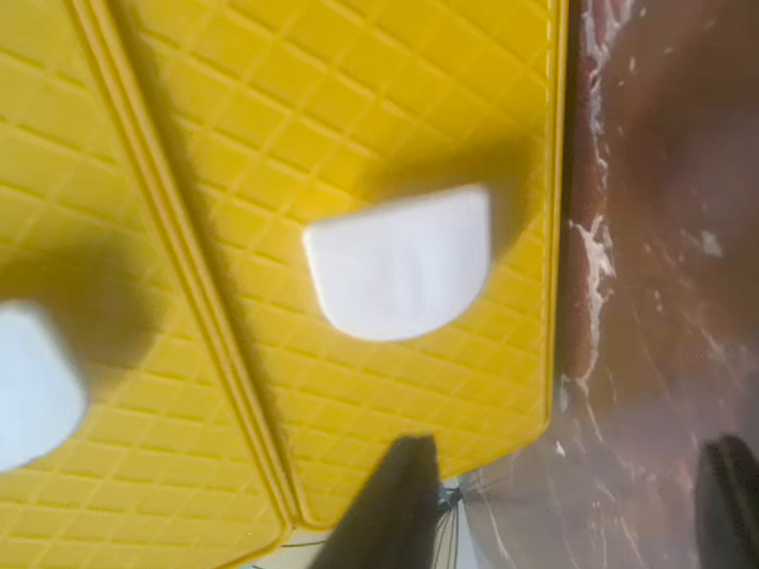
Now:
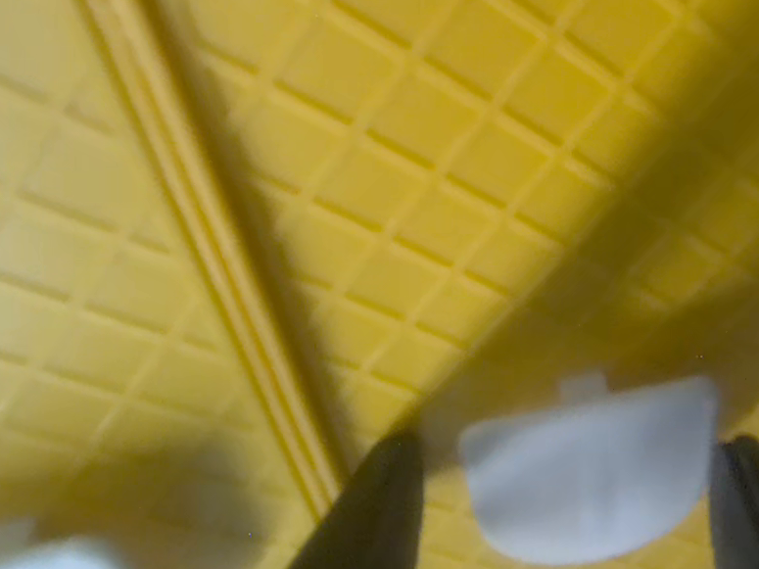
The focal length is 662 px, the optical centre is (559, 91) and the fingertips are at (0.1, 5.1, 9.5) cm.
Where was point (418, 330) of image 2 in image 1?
[270, 159]
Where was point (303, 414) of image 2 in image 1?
[185, 225]
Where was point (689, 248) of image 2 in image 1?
[465, 96]
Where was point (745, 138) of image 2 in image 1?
[494, 17]
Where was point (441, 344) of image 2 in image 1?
[288, 170]
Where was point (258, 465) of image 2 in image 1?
[148, 263]
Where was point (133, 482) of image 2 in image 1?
[51, 274]
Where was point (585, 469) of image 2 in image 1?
[398, 256]
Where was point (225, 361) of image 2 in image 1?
[125, 175]
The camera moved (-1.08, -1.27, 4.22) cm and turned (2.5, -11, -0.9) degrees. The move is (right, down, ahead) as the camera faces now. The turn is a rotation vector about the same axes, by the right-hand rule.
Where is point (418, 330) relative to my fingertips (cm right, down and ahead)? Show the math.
Same point in image 1: (270, 159)
Lens distortion: small
Without the rotation = (270, 159) rotated by (-2.5, 11, 0.9) degrees = (409, 180)
Disparity in y = 180 - 330 = -150 px
Pixels from centre = 180 - 91 = 89 px
Depth = (focal length * move down - pixels from centre * move ahead) / disparity = (662 * (-1.27) - 89 * 4.22) / (-150) = (-840.74 - 375.58) / (-150) = -1216.32 / (-150) = 8.1 cm
Right of the camera ~ -1.7 cm
Down from the camera ~ 2.7 cm
Offset = (right, down, depth) - fingertips = (-1.7, 2.7, 8.1) - (0.1, 5.1, 9.5) = (-1.8, -2.4, -1.4) cm
Between the fingers? no
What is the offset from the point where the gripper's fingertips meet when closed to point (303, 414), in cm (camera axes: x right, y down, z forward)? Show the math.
Same point in image 1: (185, 225)
Lens distortion: small
Without the rotation = (185, 225) rotated by (-2.5, 11, 0.9) degrees = (333, 238)
Disparity in y = 238 - 414 = -176 px
Pixels from centre = 238 - 91 = 147 px
Depth = (focal length * move down - pixels from centre * move ahead) / disparity = (662 * (-1.27) - 147 * 4.22) / (-176) = (-840.74 - 620.34) / (-176) = -1461.08 / (-176) = 8.3 cm
Right of the camera ~ -3.2 cm
Down from the camera ~ 3.8 cm
Offset = (right, down, depth) - fingertips = (-3.2, 3.8, 8.3) - (0.1, 5.1, 9.5) = (-3.3, -1.3, -1.2) cm
Between the fingers? maybe
